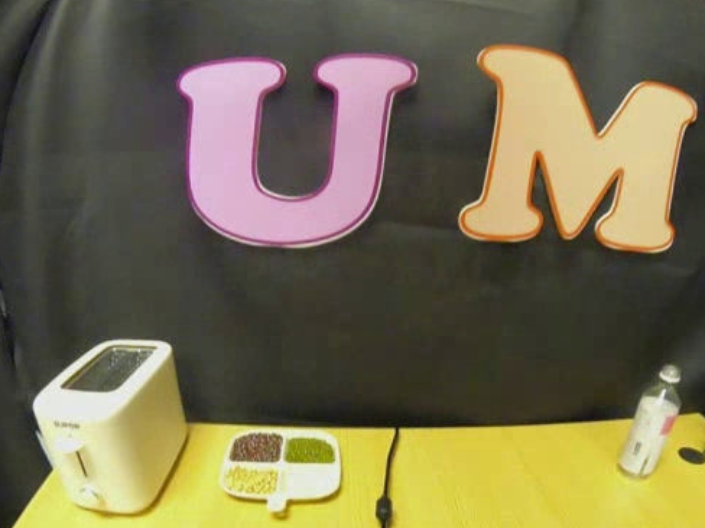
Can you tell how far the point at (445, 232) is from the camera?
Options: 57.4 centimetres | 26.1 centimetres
57.4 centimetres
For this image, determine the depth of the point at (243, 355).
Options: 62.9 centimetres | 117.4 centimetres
62.9 centimetres
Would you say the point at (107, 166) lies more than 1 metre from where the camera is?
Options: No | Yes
No
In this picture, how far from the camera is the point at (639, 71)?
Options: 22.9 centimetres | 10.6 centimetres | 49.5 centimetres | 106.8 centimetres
49.5 centimetres
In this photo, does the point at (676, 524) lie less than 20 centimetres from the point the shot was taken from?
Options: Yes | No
No
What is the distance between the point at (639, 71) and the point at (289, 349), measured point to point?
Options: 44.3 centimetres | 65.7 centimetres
65.7 centimetres
